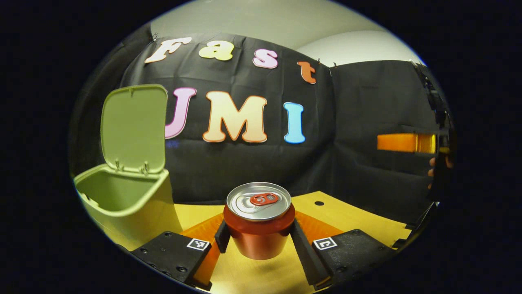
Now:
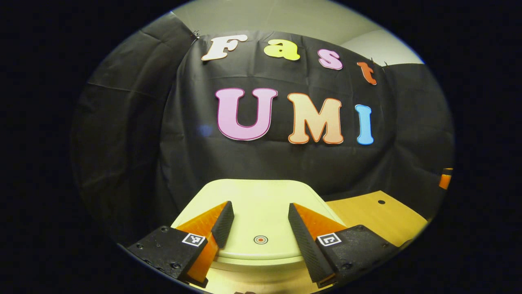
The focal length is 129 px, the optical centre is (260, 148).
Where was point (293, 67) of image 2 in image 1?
[221, 67]
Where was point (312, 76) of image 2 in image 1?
[239, 75]
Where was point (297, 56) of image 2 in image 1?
[230, 56]
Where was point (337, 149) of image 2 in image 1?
[260, 148]
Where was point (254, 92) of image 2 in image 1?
[175, 92]
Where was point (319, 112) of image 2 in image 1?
[238, 109]
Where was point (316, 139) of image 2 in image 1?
[234, 138]
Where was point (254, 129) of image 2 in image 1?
[171, 127]
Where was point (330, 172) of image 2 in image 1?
[254, 172]
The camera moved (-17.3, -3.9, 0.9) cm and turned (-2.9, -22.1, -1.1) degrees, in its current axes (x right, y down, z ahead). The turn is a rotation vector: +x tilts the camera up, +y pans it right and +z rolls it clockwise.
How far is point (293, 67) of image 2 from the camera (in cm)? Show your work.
In image 1: (221, 67)
Lens distortion: too large to triangulate
Depth by eye ~ 57.4 cm
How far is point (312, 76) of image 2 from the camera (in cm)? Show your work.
In image 1: (239, 75)
Lens distortion: too large to triangulate
Depth by eye ~ 58.5 cm
